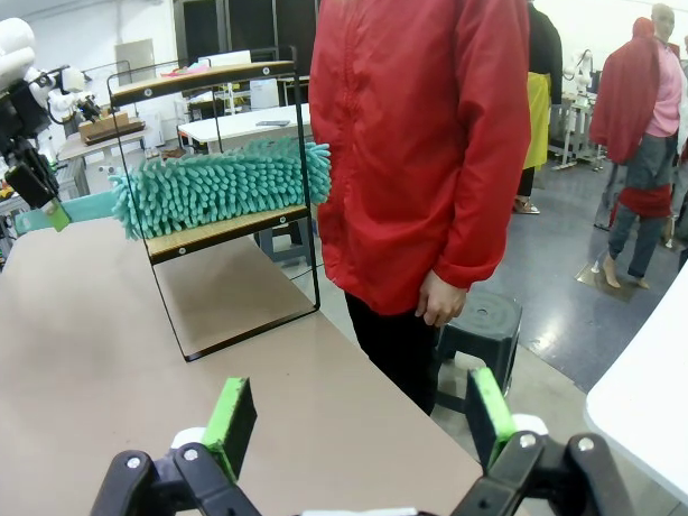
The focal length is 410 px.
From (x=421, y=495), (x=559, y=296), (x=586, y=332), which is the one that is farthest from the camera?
(x=559, y=296)

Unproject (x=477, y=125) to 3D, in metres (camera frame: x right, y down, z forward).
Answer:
(0.182, -0.182, 0.510)

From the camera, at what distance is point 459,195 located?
566 mm

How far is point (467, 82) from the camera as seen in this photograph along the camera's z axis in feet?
1.641

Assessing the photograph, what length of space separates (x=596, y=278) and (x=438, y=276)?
6.491ft

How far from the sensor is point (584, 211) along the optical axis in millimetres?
2933

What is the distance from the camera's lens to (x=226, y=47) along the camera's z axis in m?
6.732

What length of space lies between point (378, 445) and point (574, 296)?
77.49 inches

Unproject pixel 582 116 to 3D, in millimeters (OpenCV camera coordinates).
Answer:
(2861, -1721, 4058)

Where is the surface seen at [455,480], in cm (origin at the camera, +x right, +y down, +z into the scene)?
(10.8, 21.4, 33.7)

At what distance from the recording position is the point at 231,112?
5.277m

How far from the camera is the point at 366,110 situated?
2.003 feet

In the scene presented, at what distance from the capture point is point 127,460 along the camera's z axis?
0.085m

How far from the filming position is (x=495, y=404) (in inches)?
4.30

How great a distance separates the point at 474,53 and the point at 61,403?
0.730 metres

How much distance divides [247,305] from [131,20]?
262.39 inches

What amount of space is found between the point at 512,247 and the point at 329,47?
212.7cm

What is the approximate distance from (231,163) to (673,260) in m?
2.910

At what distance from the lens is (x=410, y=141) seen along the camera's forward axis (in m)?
0.585

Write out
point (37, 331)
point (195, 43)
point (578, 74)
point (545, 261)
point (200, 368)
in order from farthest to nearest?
point (195, 43) → point (578, 74) → point (545, 261) → point (37, 331) → point (200, 368)

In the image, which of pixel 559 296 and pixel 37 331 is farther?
pixel 559 296

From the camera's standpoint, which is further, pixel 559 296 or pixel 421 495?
pixel 559 296

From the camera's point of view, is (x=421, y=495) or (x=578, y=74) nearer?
(x=421, y=495)
